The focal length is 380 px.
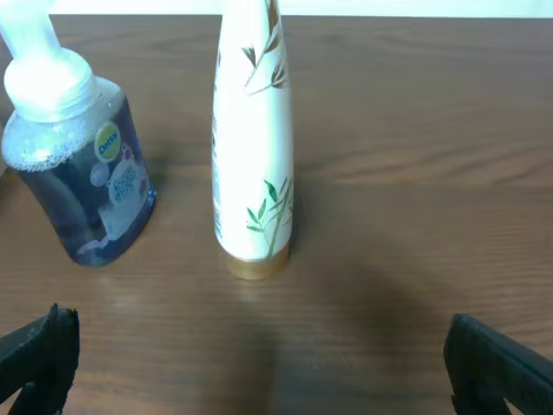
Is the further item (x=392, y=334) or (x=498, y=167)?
(x=498, y=167)

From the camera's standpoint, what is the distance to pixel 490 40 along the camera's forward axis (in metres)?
0.497

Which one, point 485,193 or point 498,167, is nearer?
point 485,193

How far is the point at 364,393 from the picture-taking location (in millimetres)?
203

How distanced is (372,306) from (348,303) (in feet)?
0.050

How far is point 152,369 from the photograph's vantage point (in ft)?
0.679

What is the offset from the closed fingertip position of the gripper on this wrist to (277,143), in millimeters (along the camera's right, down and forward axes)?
(4, -65, 83)

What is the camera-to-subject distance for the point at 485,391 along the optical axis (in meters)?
0.084

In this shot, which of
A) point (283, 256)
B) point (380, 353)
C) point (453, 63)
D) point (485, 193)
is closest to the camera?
point (380, 353)

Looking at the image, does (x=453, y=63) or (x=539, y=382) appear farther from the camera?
(x=453, y=63)

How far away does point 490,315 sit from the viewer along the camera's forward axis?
0.776ft

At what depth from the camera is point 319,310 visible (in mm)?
234

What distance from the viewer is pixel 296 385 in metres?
0.205

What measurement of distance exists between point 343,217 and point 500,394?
21.0 cm

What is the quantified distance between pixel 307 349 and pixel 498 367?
0.500 feet

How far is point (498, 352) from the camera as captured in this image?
0.077 metres

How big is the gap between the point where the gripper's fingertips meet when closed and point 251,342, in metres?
0.133

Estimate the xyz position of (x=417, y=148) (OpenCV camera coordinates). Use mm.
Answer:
(128, -54, 344)

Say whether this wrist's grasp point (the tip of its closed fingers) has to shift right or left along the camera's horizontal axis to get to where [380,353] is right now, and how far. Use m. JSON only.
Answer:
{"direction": "right", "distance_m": 0.064}

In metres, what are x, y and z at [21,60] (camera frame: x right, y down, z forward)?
(-0.123, -0.071, 0.172)

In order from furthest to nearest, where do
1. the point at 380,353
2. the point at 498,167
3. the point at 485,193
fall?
the point at 498,167 > the point at 485,193 > the point at 380,353

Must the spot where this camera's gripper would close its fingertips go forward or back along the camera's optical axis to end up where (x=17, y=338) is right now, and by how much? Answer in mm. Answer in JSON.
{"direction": "back", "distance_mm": 22}

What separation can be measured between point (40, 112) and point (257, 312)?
163 millimetres

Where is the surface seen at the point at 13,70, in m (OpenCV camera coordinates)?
(-0.128, -0.066, 0.175)

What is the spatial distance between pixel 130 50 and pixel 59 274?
1.076 feet

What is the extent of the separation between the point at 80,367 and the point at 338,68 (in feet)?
1.273

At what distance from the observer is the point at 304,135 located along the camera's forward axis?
0.352m
